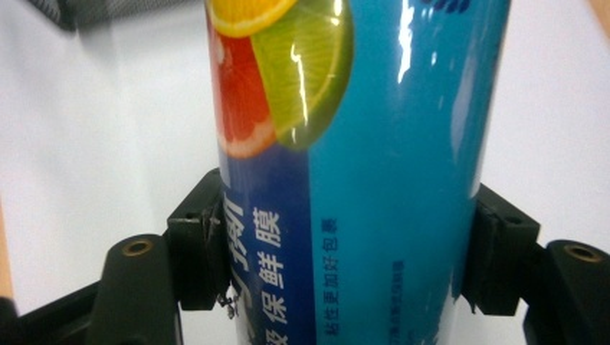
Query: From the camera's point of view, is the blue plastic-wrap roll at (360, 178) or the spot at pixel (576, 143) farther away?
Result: the spot at pixel (576, 143)
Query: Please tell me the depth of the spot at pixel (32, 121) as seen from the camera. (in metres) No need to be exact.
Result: 0.23 metres
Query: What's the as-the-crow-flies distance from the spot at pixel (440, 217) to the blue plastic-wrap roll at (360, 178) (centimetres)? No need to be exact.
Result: 2 centimetres
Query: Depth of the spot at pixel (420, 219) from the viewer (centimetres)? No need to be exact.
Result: 6 centimetres
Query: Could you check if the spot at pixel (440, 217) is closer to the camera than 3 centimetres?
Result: no
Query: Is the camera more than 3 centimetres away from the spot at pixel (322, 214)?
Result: yes
